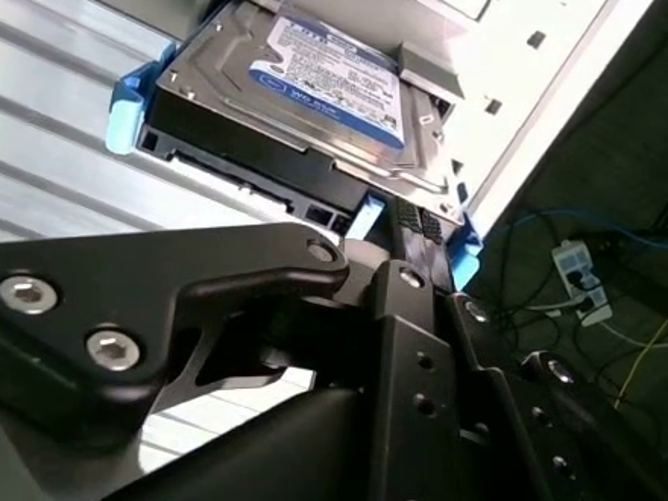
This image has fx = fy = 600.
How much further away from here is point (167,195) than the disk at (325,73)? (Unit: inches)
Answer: 5.1 inches
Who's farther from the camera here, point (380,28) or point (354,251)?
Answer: Point (380,28)
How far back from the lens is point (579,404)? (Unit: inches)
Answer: 4.3 inches
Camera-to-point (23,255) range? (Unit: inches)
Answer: 3.2 inches
